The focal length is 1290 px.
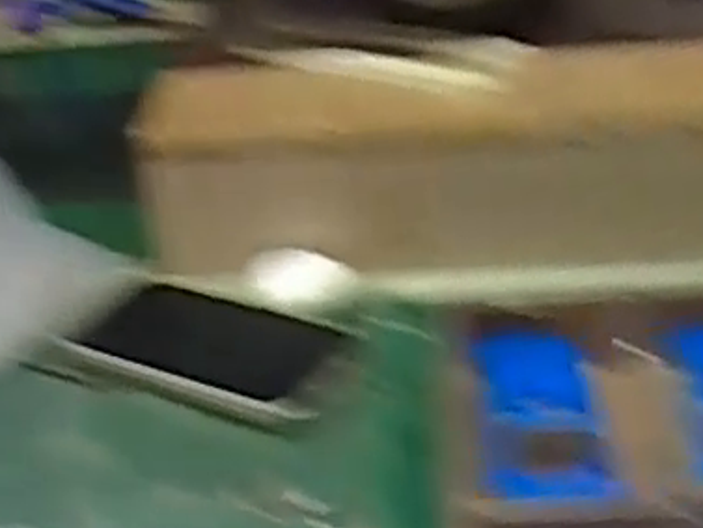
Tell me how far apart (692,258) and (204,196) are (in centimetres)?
27.4

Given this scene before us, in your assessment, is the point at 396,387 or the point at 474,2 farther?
the point at 474,2

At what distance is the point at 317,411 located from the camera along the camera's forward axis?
617 millimetres

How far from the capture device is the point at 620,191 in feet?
2.31

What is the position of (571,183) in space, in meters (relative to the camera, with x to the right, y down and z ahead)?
(0.117, -0.042, 0.704)

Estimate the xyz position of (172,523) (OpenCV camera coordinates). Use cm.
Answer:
(-7.9, 11.4, 56.0)

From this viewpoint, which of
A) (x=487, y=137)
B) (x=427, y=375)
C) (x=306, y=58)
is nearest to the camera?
(x=427, y=375)

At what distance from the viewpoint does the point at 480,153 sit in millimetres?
700

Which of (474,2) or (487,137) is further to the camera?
(474,2)

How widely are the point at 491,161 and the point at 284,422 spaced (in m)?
0.19

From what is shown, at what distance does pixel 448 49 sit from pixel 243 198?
0.14m

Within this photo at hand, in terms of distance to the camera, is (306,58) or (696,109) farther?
(306,58)

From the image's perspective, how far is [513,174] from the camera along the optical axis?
0.71 m

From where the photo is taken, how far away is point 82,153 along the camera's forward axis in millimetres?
1146

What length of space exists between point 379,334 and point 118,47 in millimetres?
545

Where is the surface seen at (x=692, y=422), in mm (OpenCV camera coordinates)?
(152, 71, 585)

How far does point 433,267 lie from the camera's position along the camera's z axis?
2.459ft

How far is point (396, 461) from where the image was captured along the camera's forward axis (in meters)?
0.59

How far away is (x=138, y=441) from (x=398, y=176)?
0.21m

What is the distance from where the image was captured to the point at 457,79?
73.4 centimetres

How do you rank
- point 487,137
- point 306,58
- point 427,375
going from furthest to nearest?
point 306,58, point 487,137, point 427,375

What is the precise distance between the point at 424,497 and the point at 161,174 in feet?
0.85

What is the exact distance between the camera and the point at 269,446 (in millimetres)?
607
